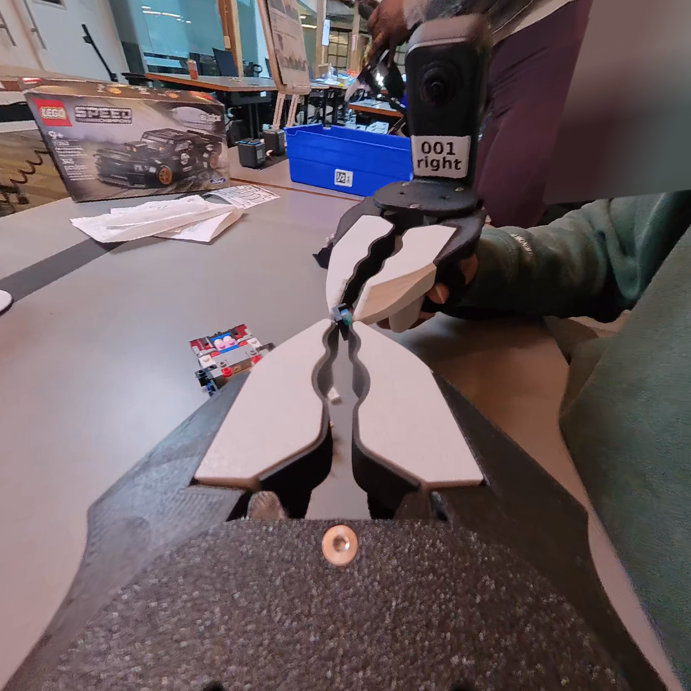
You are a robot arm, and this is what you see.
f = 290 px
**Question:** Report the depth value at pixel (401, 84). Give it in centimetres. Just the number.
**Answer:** 74

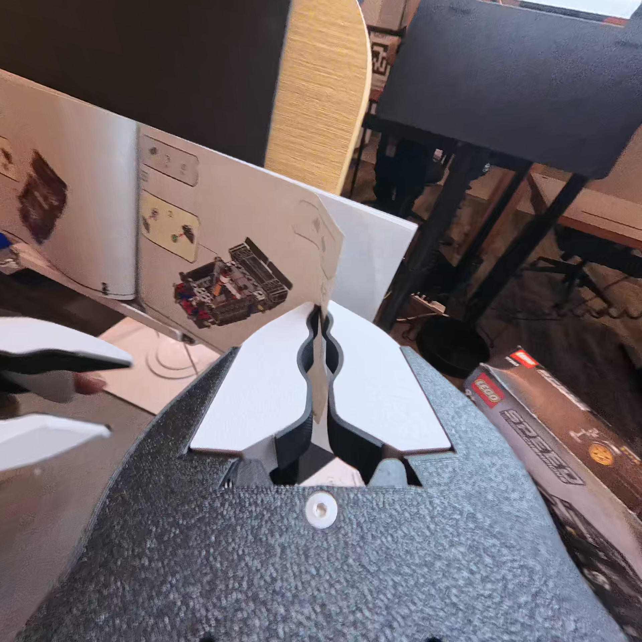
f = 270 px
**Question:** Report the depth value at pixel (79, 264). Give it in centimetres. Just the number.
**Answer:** 20

